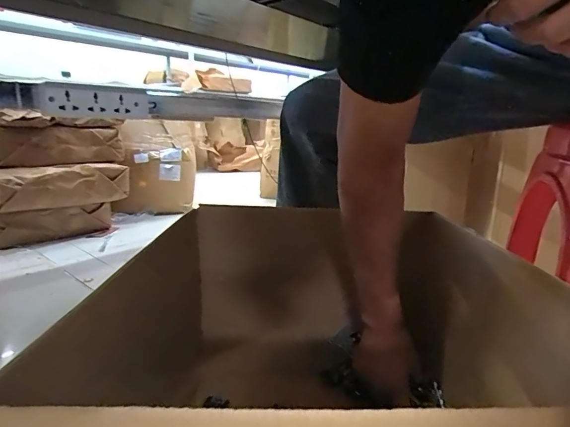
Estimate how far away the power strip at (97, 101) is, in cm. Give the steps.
Edge pixels: (32, 97), (149, 104)
Physical span ~ 19.6 cm
Span in pixels = sqrt((149 - 32)**2 + (104 - 97)**2) = 117 px
Focal length ~ 370 px
Distance = focal length * physical span / span in pixels = 370 * 19.6 / 117 = 62.0 cm
